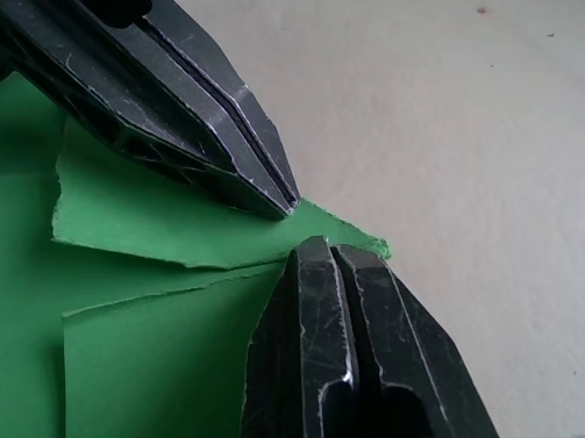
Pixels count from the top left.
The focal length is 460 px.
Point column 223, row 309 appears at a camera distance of 0.099 meters.
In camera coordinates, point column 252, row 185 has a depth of 0.099 meters.
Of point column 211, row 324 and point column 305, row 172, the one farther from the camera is point column 305, row 172.
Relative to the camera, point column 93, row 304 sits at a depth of 0.096 meters.
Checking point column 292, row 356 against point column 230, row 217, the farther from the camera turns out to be point column 230, row 217.
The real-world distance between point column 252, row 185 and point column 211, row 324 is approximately 0.031 meters.
